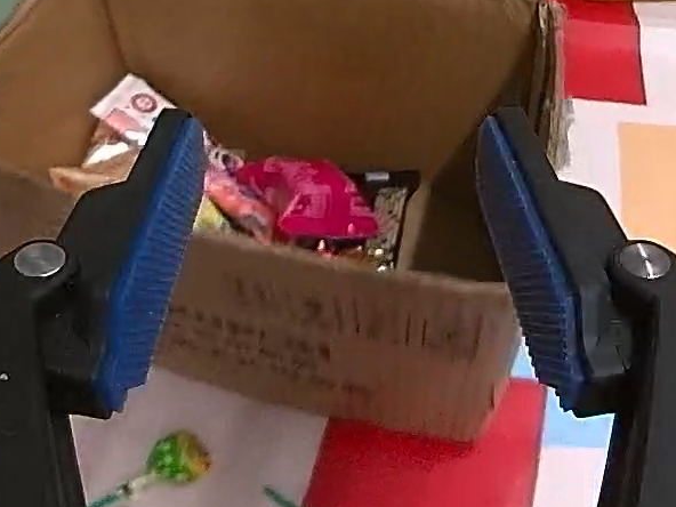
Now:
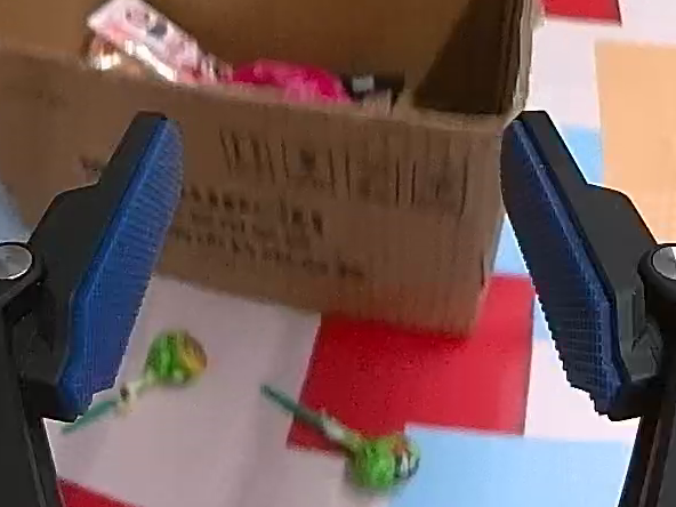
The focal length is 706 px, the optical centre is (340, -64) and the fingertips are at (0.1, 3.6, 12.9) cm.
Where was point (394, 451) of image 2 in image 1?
out of view
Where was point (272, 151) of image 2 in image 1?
[277, 295]
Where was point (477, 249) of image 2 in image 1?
[489, 379]
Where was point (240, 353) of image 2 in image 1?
[244, 455]
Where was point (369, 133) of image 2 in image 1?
[378, 289]
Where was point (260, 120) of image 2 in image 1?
[264, 268]
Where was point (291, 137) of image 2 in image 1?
[296, 287]
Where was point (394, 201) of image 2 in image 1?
[404, 342]
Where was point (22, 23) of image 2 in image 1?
[19, 120]
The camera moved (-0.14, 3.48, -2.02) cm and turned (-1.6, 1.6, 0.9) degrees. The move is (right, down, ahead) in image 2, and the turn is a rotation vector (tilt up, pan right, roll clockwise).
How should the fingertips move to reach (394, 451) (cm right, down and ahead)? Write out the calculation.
In image 1: out of view, so can't triangulate
Estimated depth: about 21.0 cm
Right of the camera: about 2.0 cm
Down from the camera: about 19.1 cm
Offset = (right, down, depth) - fingertips = (2.0, 19.1, 21.0) - (0.1, 3.6, 12.9) = (1.9, 15.5, 8.1) cm
Between the fingers? no
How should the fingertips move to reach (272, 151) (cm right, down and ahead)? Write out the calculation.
In image 1: (277, 295)
Lens distortion: too large to triangulate
Estimated depth: about 21.7 cm
Right of the camera: about -2.2 cm
Down from the camera: about 6.9 cm
Offset = (right, down, depth) - fingertips = (-2.2, 6.9, 21.7) - (0.1, 3.6, 12.9) = (-2.3, 3.3, 8.8) cm
Between the fingers? no
